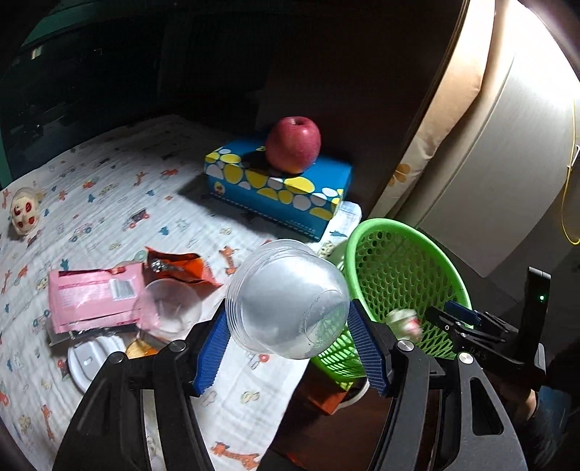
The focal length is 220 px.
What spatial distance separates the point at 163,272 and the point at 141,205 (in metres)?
0.200

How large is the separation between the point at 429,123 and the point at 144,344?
80.0cm

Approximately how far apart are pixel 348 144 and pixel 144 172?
1.407 ft

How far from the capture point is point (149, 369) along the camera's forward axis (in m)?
0.062

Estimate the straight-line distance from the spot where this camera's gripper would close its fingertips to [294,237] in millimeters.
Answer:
232

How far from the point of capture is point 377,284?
0.464 m

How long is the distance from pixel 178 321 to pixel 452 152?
0.807 metres

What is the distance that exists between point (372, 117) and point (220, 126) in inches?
19.00

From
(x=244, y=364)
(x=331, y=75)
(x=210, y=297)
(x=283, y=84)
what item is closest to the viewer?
(x=244, y=364)

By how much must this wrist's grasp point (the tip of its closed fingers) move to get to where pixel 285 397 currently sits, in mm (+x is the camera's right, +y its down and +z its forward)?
(-4, 124, 66)

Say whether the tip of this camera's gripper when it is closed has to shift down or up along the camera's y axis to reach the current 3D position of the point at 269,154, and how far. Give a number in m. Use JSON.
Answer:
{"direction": "up", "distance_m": 0.166}

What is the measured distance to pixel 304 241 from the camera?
0.356 metres

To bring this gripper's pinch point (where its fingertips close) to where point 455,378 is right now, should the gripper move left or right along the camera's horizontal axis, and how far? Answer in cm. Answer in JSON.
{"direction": "right", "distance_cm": 6.2}

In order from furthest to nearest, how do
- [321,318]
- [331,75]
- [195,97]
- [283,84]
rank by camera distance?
[195,97]
[283,84]
[331,75]
[321,318]

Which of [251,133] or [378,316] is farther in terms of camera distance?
[378,316]

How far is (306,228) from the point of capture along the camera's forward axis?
1.153 ft

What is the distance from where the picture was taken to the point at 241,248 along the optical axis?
322 mm

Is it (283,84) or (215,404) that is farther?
(283,84)

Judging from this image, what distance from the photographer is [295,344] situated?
0.345ft

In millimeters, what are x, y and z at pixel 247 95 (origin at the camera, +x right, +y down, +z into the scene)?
(-119, -429, 521)

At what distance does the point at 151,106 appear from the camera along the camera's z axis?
1.801ft

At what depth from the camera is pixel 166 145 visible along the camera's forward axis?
1.577ft

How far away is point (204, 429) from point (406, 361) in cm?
21.0

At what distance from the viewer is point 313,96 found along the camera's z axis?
13.81 inches

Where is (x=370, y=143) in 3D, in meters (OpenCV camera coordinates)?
(0.151, -0.191, 0.364)

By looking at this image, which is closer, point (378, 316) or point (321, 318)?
point (321, 318)

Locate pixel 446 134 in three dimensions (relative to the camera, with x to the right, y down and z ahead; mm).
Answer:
(479, -342, 491)
